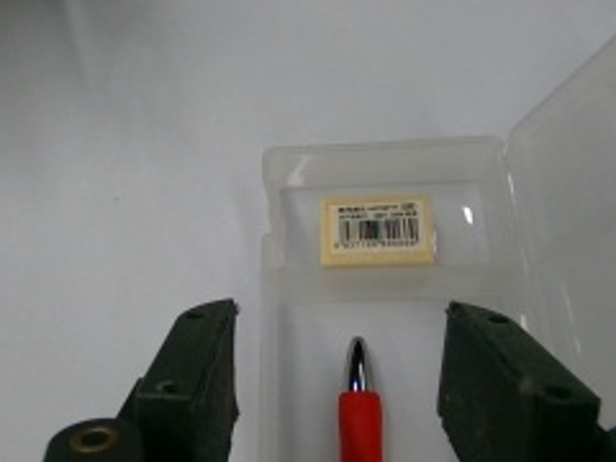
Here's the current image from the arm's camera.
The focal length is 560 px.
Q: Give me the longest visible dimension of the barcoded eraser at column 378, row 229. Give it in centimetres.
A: 3.2 centimetres
